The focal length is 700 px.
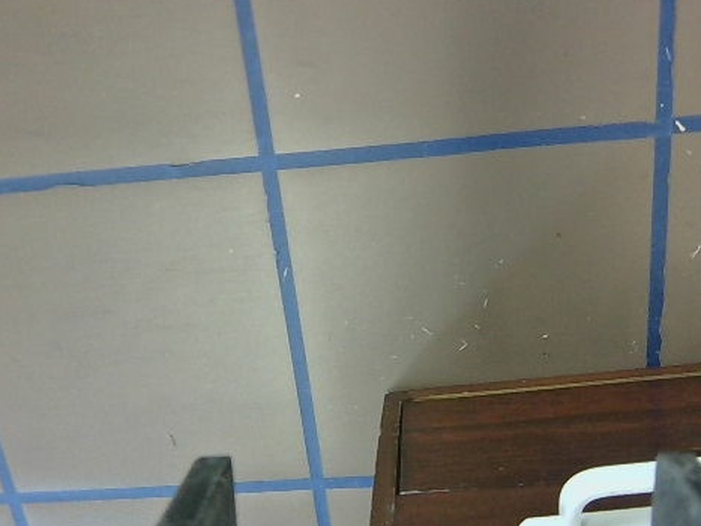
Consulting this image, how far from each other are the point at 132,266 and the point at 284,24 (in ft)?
0.605

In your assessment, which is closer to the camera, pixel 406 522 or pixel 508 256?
pixel 406 522

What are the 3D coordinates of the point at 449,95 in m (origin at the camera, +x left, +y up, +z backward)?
(-0.058, 0.098, -0.414)

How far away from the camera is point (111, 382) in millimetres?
501

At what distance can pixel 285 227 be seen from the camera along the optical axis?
0.451 metres

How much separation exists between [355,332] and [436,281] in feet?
0.213

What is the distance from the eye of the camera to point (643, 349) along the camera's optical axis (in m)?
0.449

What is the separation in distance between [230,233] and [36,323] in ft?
0.508

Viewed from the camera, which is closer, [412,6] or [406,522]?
[406,522]

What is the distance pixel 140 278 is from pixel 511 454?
0.264 meters

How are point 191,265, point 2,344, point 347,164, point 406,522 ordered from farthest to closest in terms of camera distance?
1. point 2,344
2. point 191,265
3. point 347,164
4. point 406,522

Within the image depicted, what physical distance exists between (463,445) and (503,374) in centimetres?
8.1

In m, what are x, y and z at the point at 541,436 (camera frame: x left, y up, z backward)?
(-0.110, -0.100, -0.397)

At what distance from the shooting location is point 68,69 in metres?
0.436

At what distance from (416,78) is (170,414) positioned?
11.29 inches

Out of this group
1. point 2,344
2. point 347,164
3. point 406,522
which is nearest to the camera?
point 406,522

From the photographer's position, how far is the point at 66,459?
52.6 centimetres

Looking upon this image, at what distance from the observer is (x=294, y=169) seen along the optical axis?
43.9cm

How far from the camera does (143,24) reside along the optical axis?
0.422 meters

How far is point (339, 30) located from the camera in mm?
411

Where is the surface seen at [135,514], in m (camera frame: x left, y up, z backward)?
(0.162, -0.191, -0.535)

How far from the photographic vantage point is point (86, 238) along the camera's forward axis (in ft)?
1.539

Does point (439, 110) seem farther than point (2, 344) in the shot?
No
